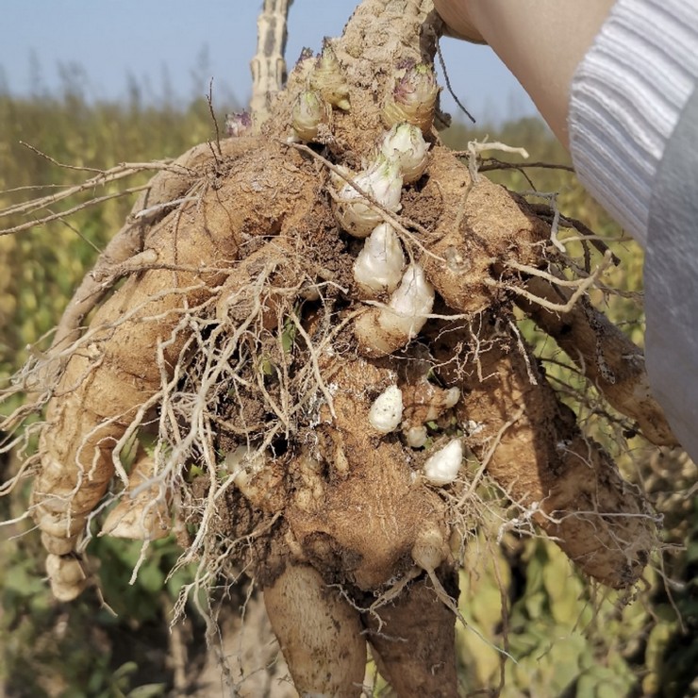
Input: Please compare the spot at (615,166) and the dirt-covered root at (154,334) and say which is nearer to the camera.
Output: The spot at (615,166).
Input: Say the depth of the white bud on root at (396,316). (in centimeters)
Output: 45.0 centimeters.
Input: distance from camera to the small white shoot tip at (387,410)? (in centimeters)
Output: 47.5 centimeters.
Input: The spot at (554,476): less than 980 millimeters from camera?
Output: Yes.
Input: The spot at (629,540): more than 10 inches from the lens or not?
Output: Yes.
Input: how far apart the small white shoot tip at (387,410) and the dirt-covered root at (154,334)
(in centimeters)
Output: 11.7 centimeters.
